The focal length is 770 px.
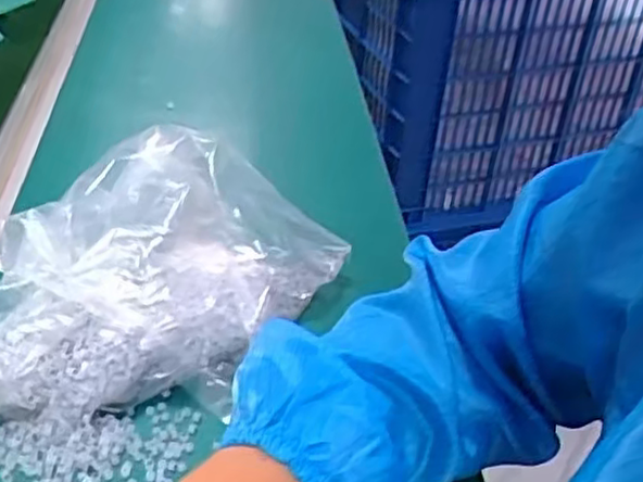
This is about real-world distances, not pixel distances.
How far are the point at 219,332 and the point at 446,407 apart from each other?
0.15 metres

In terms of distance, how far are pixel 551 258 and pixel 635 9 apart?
2.947ft

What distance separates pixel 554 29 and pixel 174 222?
0.76m

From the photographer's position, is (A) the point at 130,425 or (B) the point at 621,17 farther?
(B) the point at 621,17

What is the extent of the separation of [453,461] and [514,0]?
2.551 ft

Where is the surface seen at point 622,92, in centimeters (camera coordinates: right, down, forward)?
(45.2, -22.3, 118.0)

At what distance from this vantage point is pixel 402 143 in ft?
3.63

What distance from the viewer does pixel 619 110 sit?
3.906ft

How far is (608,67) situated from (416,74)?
1.021ft

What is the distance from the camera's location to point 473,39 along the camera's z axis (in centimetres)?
101.3

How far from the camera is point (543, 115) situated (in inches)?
45.35

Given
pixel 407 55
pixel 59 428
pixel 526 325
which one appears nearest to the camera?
pixel 526 325

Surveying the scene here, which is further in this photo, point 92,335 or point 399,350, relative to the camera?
point 92,335

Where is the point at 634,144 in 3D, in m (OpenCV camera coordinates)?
(0.123, -0.038, 0.308)

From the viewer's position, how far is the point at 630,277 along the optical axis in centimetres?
30.0

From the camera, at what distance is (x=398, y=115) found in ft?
3.55

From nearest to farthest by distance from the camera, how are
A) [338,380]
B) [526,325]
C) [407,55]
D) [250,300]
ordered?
[338,380], [526,325], [250,300], [407,55]

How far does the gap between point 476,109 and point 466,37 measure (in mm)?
131

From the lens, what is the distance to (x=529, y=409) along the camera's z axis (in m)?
0.39

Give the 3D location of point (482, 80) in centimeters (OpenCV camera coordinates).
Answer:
(22.2, -22.1, 107.3)

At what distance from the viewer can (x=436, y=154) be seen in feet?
3.72

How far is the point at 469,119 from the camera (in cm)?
111.4

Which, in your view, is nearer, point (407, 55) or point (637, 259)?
point (637, 259)
